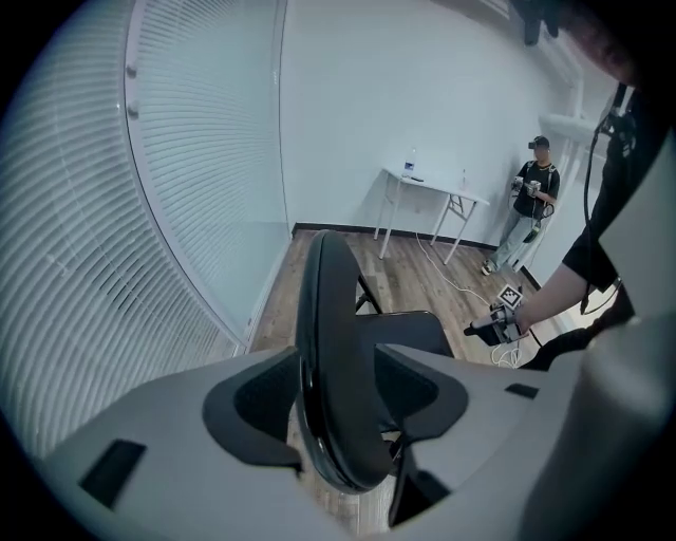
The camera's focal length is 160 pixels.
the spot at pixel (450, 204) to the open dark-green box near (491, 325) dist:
not in view
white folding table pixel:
(434, 187)
